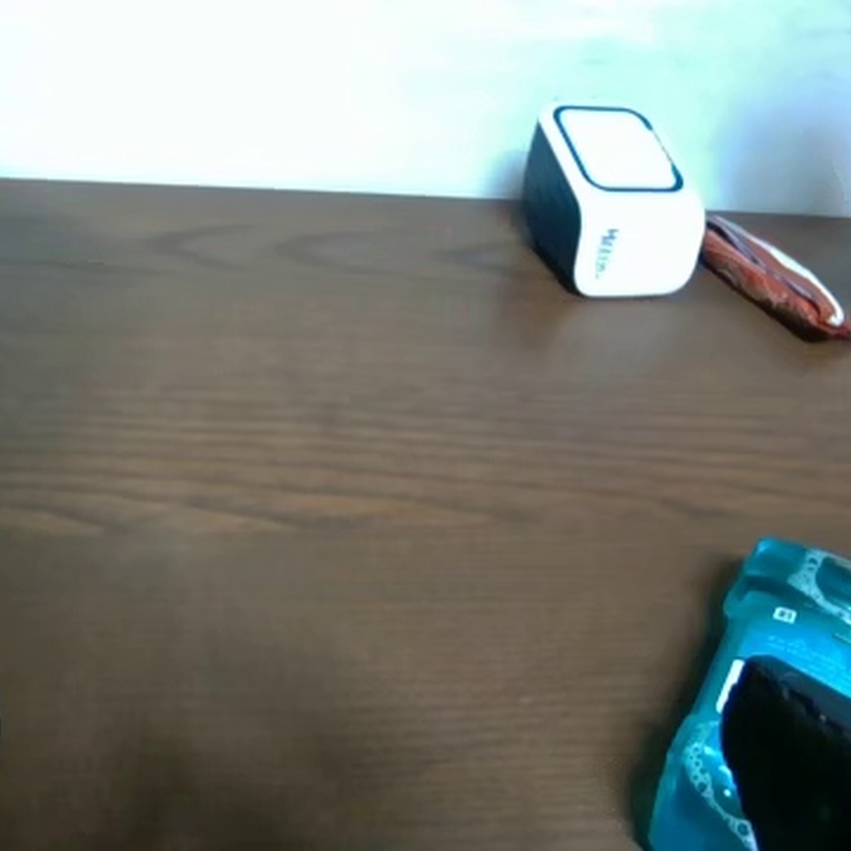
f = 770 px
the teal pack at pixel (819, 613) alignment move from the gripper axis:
right: 154 mm and down: 94 mm
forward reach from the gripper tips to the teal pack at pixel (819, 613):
129 mm
